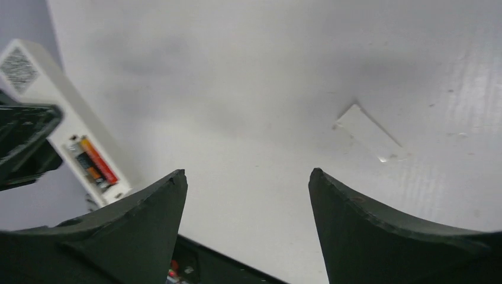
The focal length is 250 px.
Query: What forward advance puts the fingertips level with the dark battery seen at column 95, row 174?
A) 6.5 cm
B) 10.5 cm
C) 4.0 cm
D) 2.5 cm
Result: D)
Query: What forward advance puts the fingertips level with the black-and-white code label?
A) 16.2 cm
B) 8.7 cm
C) 30.4 cm
Result: B)
Query: What forward advance puts the fingertips level with the orange battery seen at column 86, row 144?
A) 4.2 cm
B) 8.1 cm
C) 1.2 cm
D) 2.2 cm
Result: A)
Query: how far is the orange battery seen at column 86, row 144 off the gripper centerline, left or right?
A) 12.4 cm right
B) 12.4 cm left
Result: B)
Query: Where does the black-and-white code label sit, left or right, with respect to the gripper?
A) right
B) left
Result: B)
Query: Do you need to move left to be aligned with the dark battery seen at column 95, row 174?
A) Yes
B) No
Result: A)
